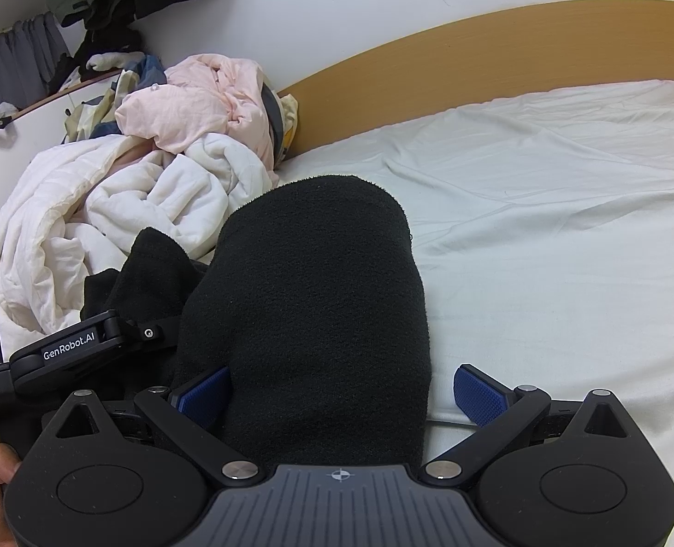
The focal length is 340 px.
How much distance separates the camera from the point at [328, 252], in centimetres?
16.2 centimetres

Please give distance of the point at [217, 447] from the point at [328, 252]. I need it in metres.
0.109 metres

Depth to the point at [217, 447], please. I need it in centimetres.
6.7 centimetres

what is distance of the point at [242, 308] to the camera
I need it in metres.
0.150 metres

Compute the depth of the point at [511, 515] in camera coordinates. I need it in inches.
1.6 inches

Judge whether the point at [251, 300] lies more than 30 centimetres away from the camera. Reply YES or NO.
NO

